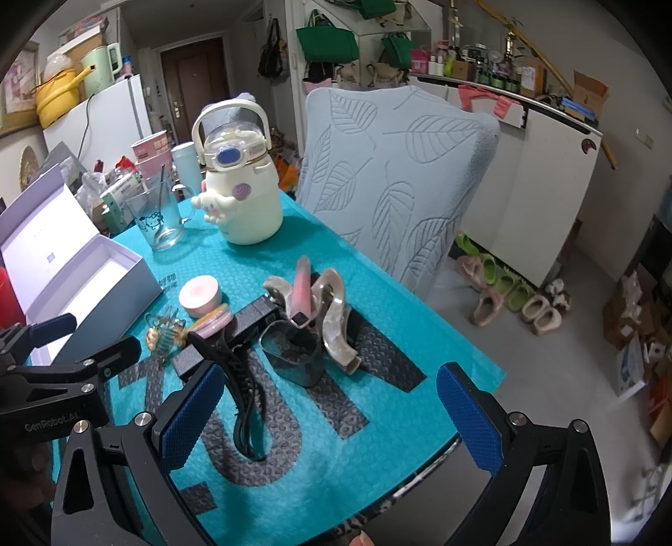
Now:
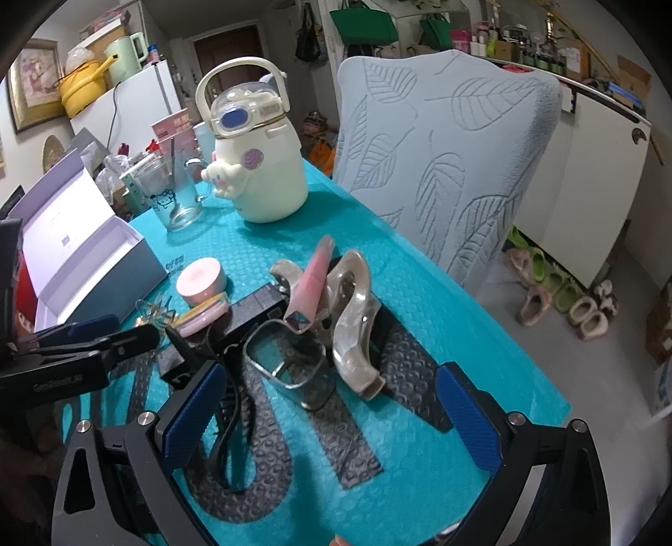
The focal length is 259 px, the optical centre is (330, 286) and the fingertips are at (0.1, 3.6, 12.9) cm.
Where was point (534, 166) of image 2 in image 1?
[472, 192]
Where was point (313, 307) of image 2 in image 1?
[308, 309]
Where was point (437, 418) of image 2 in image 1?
[401, 382]
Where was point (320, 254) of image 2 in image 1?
[304, 272]
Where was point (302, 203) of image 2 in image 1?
[279, 227]
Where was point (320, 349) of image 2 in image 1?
[315, 338]
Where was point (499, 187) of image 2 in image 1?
[443, 211]
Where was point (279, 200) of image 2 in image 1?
[261, 225]
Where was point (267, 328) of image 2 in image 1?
[274, 327]
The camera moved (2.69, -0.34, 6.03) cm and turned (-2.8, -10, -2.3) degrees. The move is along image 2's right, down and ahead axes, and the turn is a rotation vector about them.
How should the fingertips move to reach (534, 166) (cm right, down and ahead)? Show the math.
In image 1: (472, 192)
Lens distortion: too large to triangulate
Estimated depth ~ 17.8 cm
Right of the camera ~ 20.5 cm
Down from the camera ~ -12.1 cm
From the fingertips = (right, down, depth) - fingertips = (20.5, -12.1, 17.8) - (0.1, 3.6, 12.9) = (20.4, -15.7, 4.9) cm
Between the fingers? no
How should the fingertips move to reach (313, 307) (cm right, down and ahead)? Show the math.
In image 1: (308, 309)
Lens distortion: small
Corrected for the turn = (308, 309) rotated by (2.8, 10, 2.3) degrees = (353, 296)
Parallax in x = 353 - 313 = 40 px
Pixels from centre = 353 - 330 = 23 px
Depth = (focal length * move right - pixels from centre * move ahead) / parallax = (259 * 2.69 - 23 * 6.03) / 40 = (696.71 - 138.69) / 40 = 558.02 / 40 = 14.0 cm
Right of the camera = (x - centre x) * depth / focal length = (313 - 330) * 14.0 / 259 = -0.9 cm
Down from the camera = (y - centre y) * depth / focal length = (307 - 286) * 14.0 / 259 = 1.1 cm
From the fingertips = (right, down, depth) - fingertips = (-0.9, 1.1, 14.0) - (0.1, 3.6, 12.9) = (-1.0, -2.5, 1.1) cm
Between the fingers? no
